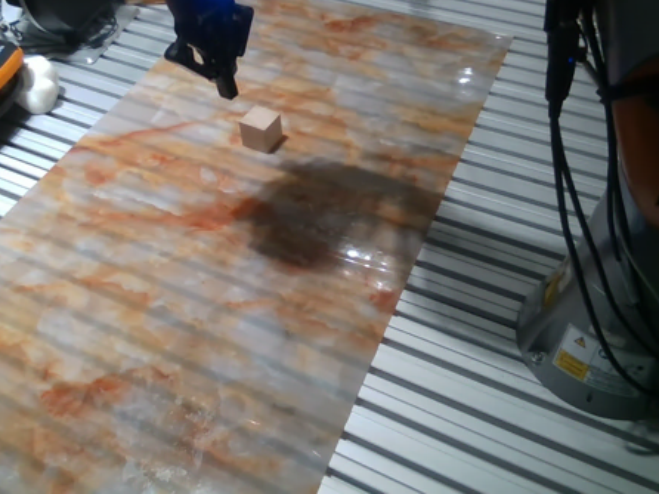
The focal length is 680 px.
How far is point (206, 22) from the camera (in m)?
0.758
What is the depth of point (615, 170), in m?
0.546
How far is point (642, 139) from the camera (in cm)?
50.3
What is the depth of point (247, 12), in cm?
80.0
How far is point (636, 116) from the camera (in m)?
0.501
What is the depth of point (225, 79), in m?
0.813
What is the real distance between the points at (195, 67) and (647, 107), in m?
0.476
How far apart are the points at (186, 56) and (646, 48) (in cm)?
46.9
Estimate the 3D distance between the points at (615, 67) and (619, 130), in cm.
4.8
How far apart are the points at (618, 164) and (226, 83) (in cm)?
46.2
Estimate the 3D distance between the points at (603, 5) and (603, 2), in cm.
0.2
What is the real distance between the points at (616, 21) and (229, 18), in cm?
43.0
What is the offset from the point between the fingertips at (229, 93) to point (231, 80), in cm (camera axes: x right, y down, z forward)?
0.4, -1.3, -1.5
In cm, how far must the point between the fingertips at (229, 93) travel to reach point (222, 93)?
2.1
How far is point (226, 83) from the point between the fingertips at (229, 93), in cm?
2.7
